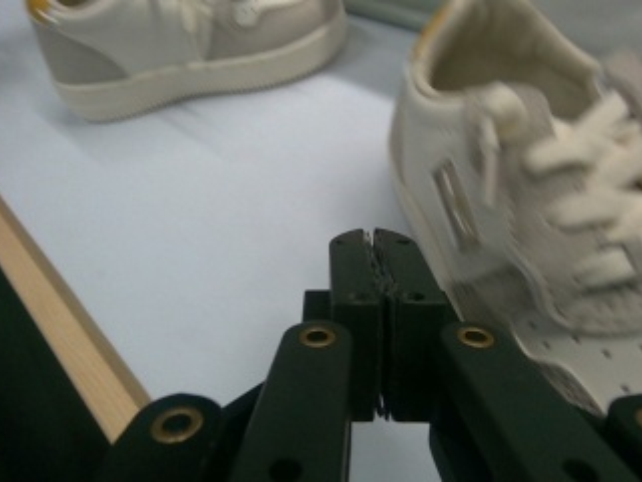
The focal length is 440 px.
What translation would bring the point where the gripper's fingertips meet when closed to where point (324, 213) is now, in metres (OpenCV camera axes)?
(-0.010, -0.018, 0.067)

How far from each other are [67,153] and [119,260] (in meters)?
0.092

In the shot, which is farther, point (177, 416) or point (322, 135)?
point (322, 135)

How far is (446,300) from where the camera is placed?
7.6cm

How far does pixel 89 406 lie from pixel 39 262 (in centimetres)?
8.1

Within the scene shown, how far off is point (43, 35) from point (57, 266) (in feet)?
0.381

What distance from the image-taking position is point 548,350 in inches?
4.32

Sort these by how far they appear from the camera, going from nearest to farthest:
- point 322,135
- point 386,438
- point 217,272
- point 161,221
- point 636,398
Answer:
1. point 636,398
2. point 386,438
3. point 217,272
4. point 161,221
5. point 322,135

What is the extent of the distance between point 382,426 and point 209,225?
0.106m

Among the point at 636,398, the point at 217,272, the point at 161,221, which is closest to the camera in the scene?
the point at 636,398

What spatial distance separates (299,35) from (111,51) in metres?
0.094

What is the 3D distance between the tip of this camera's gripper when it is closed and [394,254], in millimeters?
20

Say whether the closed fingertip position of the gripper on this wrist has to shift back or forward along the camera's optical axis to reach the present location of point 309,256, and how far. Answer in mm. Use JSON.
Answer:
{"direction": "forward", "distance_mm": 54}

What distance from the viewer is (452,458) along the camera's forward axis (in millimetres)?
65

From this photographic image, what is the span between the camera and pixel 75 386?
0.161m

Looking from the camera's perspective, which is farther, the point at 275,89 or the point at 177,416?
the point at 275,89

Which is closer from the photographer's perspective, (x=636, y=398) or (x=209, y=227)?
(x=636, y=398)

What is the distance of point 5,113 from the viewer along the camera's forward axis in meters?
0.268

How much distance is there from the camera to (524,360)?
6.3 cm

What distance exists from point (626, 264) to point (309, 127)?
151 mm

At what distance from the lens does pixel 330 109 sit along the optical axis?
0.735ft

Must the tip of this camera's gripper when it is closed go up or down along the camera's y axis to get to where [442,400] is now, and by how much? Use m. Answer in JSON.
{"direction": "down", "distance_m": 0.019}

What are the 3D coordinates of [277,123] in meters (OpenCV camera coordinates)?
(-0.022, -0.060, 0.223)

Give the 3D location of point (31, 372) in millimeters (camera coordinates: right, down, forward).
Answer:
(-163, 74, 248)

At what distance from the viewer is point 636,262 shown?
0.347ft

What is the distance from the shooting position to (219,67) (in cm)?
23.1

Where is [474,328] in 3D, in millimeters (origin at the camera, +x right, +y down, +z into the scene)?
(26, 15, 72)
